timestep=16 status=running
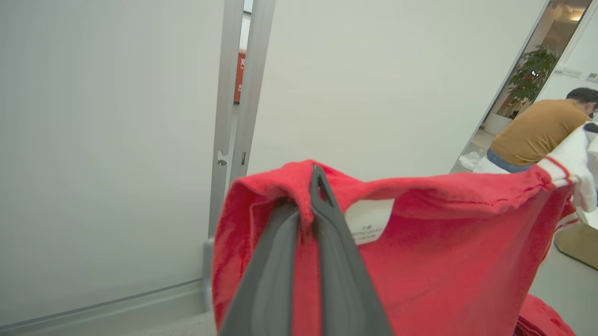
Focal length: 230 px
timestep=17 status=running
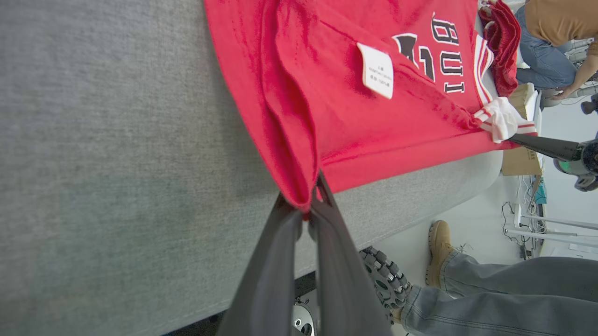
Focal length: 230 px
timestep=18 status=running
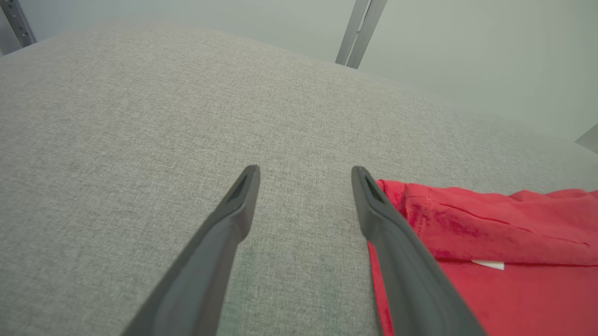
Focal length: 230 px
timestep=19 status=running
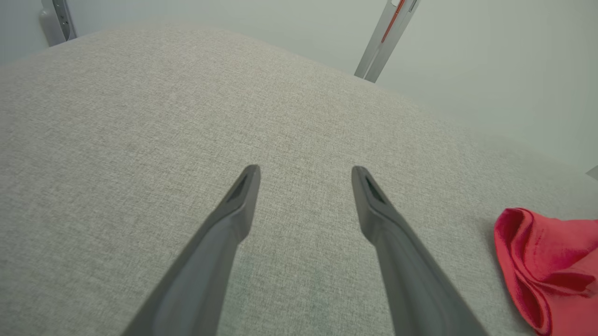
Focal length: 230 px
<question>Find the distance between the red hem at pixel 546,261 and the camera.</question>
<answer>18.2 cm</answer>
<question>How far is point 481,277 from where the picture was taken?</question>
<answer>18.2 cm</answer>
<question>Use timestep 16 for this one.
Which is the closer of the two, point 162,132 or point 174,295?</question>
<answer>point 162,132</answer>
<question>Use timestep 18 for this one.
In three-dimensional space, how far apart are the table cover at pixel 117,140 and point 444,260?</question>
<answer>26.1 cm</answer>
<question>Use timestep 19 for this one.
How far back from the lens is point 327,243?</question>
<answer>16.8 cm</answer>
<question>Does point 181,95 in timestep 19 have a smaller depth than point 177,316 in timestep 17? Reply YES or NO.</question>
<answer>NO</answer>
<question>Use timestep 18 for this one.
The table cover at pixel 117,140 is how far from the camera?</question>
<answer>17.0 cm</answer>
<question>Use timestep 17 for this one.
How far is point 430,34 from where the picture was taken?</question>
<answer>23.1 cm</answer>
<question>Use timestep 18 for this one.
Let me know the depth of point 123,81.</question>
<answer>22.0 cm</answer>
